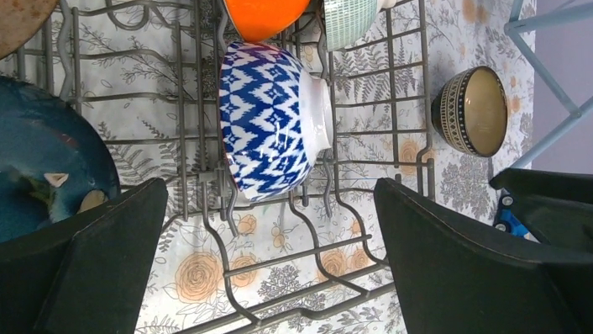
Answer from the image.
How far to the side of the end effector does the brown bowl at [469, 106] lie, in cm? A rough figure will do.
right by 23

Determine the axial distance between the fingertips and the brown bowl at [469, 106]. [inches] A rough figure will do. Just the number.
9

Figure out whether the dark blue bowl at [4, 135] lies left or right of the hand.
left

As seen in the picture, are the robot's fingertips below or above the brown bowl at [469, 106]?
below

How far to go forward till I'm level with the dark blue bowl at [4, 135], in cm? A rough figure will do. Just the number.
1

